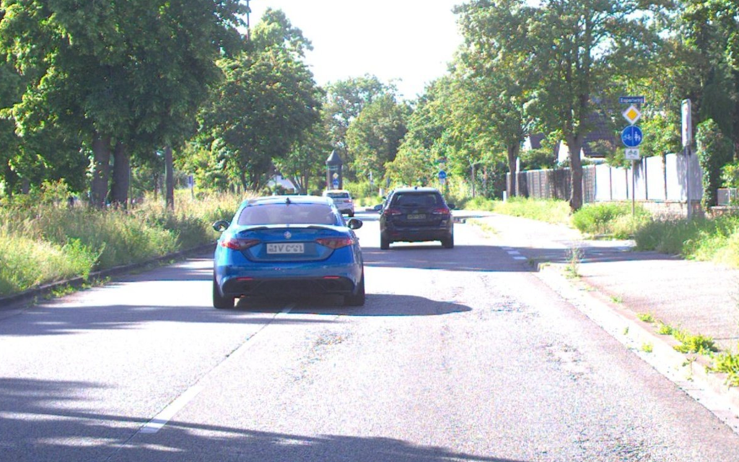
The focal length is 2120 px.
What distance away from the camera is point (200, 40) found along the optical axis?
49.8m

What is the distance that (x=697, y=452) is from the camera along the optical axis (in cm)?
1223

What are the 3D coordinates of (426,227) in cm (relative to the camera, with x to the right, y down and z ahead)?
(133, -7, 4972)

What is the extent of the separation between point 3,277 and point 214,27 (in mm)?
23603

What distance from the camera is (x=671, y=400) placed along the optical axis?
14991 millimetres

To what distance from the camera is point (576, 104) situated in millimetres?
68232

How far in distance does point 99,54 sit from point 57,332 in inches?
1043

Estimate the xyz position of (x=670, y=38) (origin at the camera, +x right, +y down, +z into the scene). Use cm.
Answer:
(979, -624, 6868)

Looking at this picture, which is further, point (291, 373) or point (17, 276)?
point (17, 276)

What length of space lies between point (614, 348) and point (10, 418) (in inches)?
286

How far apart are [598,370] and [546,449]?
5.39 metres

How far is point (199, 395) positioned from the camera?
50.9 ft

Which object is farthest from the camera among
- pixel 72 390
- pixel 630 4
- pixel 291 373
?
pixel 630 4

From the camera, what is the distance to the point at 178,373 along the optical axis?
57.2ft

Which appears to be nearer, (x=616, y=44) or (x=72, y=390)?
(x=72, y=390)

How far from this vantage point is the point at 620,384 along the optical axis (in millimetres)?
16198

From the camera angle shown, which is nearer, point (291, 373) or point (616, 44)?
point (291, 373)

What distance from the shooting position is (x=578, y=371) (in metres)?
17.4

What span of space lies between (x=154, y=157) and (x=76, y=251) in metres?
16.3

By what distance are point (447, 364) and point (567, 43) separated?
4991 centimetres

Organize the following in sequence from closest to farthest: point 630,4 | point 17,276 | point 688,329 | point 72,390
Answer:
point 72,390
point 688,329
point 17,276
point 630,4

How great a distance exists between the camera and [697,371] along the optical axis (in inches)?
673

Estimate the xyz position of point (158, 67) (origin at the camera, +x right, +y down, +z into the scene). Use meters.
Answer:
(-4.87, -3.75, 49.26)
